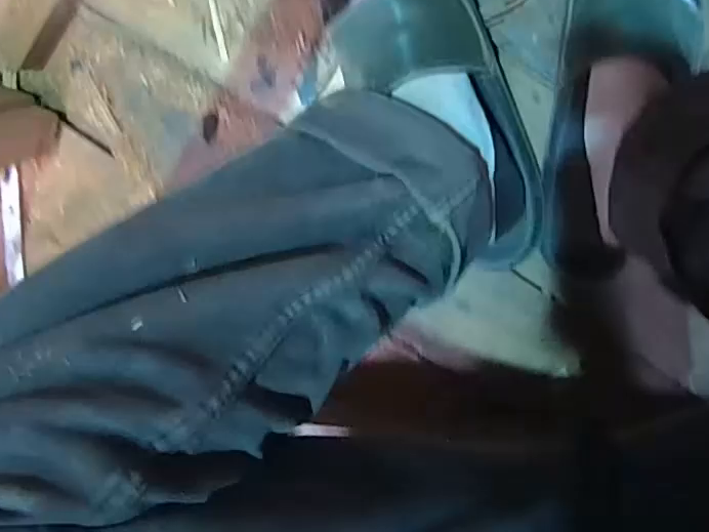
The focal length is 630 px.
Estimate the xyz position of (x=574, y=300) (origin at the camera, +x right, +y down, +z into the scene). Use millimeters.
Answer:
(179, 28, 491)

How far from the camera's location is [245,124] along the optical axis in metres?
0.52

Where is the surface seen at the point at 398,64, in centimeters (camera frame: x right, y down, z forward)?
(2.9, -13.1, 39.6)

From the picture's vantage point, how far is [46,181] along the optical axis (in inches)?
22.44

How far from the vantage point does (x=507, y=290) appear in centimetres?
51.2

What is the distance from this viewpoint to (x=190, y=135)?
53.0 cm

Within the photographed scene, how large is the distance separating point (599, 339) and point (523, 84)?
215mm

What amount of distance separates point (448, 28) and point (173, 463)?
0.32 m

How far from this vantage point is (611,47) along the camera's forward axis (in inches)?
14.78

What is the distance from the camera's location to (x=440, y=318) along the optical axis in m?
0.53

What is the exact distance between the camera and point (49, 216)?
57.9 cm

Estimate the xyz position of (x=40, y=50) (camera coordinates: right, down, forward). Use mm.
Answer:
(-297, -204, 520)

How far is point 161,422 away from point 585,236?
0.36m

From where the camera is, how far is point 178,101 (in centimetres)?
52.5

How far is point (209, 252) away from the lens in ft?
0.96
